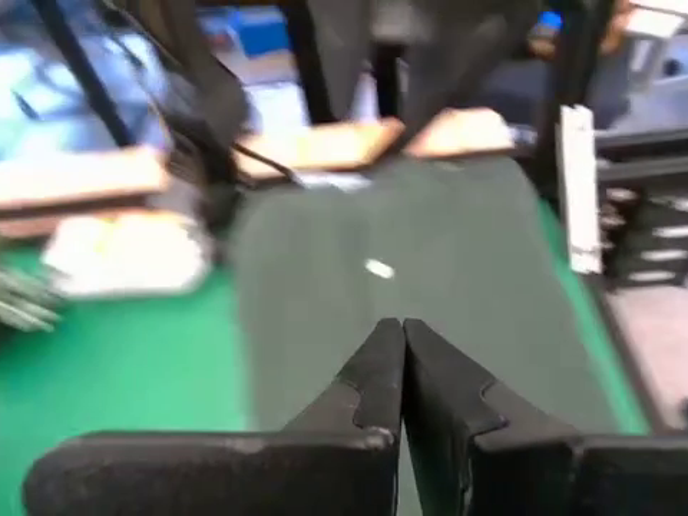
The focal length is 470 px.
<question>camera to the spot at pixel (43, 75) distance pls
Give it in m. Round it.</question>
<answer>2.37 metres</answer>
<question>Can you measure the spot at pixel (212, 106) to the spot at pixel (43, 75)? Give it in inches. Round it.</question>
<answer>100 inches</answer>
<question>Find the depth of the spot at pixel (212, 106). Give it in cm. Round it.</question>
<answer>41 centimetres</answer>
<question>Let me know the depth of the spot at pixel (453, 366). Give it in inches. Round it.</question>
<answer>3 inches</answer>
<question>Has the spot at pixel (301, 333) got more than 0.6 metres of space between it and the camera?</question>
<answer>no</answer>
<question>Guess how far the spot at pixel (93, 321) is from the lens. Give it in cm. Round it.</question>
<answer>46 centimetres</answer>
